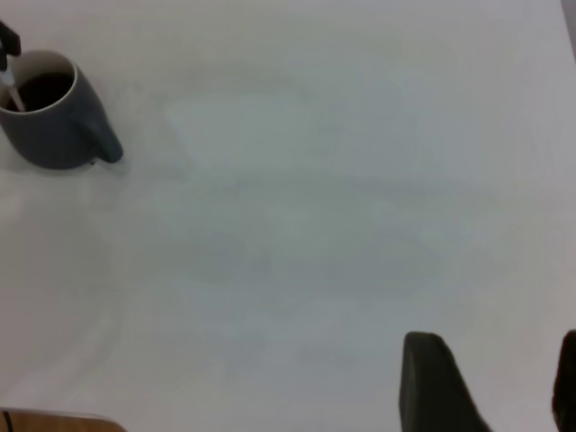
Which one is closer up, the cup at <56, 112> or the spot at pixel <85, 67>?
Between the cup at <56, 112> and the spot at pixel <85, 67>, the one closer to the camera is the cup at <56, 112>.
From the camera's point of view, is the spot at pixel <552, 301> or the spot at pixel <378, 54> farther away?
Comparing the spot at pixel <552, 301> and the spot at pixel <378, 54>, the more distant object is the spot at pixel <378, 54>.
From this vantage point, how far off is the spot at pixel <439, 67>?
The z-distance from the camera to the spot at pixel <439, 67> is 24.4 inches.
distance camera the spot at pixel <451, 58>
Along the camera's viewing axis, the spot at pixel <451, 58> is 24.7 inches out.
Tell me how far into the scene the spot at pixel <109, 242> sits, measured from the camera.
The estimated depth of the spot at pixel <109, 242> from the camera is 19.9 inches.
Tell me the distance from the viewpoint to the spot at pixel <389, 203>.
The camera is separated from the spot at pixel <389, 203> by 21.0 inches.
What distance is there between the spot at pixel <389, 203> and the cup at <56, 112>?
From the spot at pixel <389, 203> to the cup at <56, 112> it is 12.2 inches.
